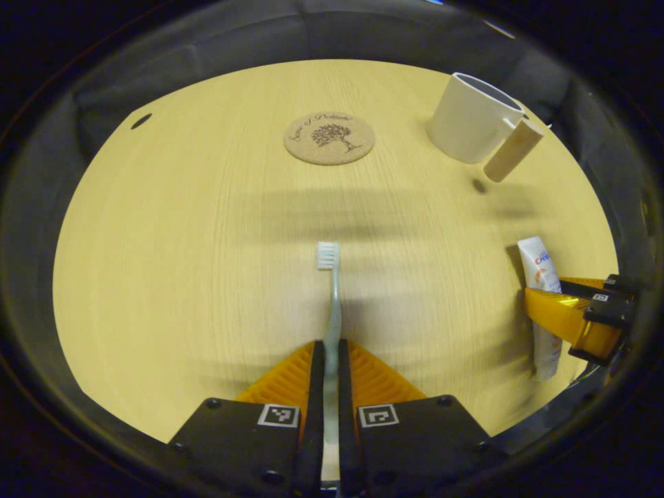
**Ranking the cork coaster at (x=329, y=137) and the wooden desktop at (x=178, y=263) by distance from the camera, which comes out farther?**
the cork coaster

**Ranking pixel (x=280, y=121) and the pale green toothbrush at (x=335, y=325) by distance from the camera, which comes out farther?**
pixel (x=280, y=121)

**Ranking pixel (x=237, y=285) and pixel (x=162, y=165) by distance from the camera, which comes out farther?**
pixel (x=162, y=165)

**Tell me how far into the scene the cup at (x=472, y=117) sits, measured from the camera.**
about 144 mm

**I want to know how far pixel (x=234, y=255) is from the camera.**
about 172 mm

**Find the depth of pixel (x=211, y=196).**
about 190 mm

